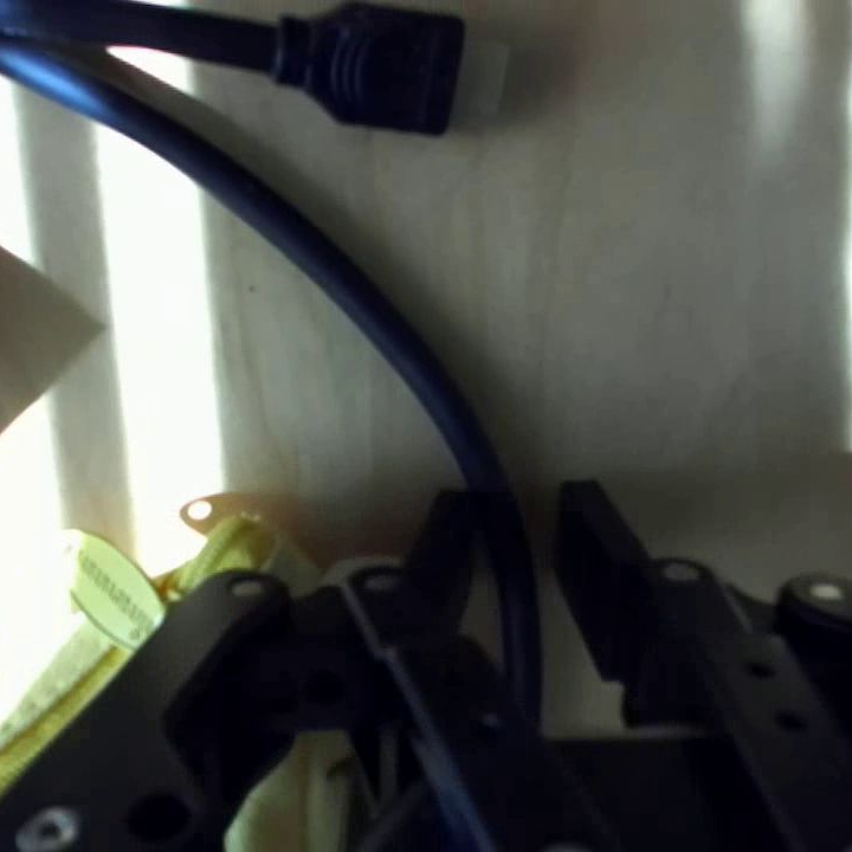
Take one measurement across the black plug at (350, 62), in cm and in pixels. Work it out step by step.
True size ≈ 3.1 cm
Opposite edges: (277, 52), (457, 77)
Size in the image = √((457 − 277)² + (77 − 52)²) = 182 px
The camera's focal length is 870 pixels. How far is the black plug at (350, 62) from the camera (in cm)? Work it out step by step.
Distance from the camera = focal length × true size / size in the image = 870 × 3.1 / 182 = 14.8 cm
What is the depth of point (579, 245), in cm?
16.8
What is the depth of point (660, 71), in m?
0.167
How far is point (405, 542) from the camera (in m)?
0.169
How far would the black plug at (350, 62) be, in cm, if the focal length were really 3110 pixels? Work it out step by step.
Distance from the camera = focal length × true size / size in the image = 3110 × 3.1 / 182 = 53.0 cm
